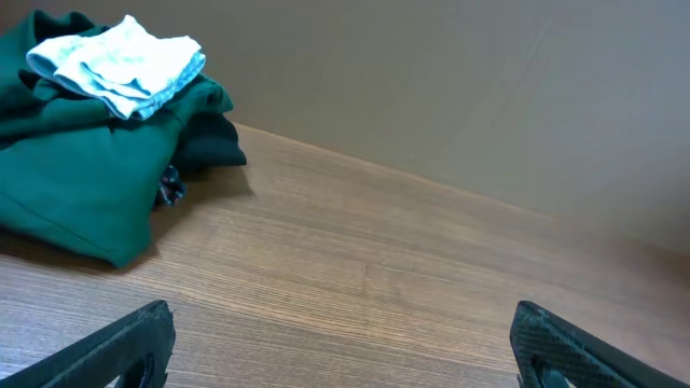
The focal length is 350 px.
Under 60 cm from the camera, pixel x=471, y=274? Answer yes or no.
yes
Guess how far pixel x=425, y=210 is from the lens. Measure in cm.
54.4 cm
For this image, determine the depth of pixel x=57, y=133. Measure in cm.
29.0 cm
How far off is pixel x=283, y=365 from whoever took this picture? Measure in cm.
26.1 cm
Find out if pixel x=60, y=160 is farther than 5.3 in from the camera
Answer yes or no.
yes
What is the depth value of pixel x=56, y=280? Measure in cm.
26.1 cm
